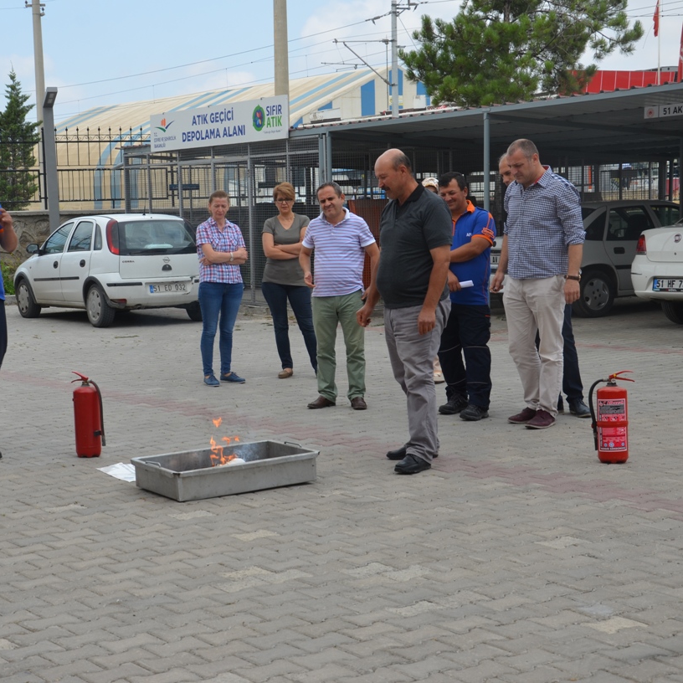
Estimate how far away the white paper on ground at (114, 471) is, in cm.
691.0
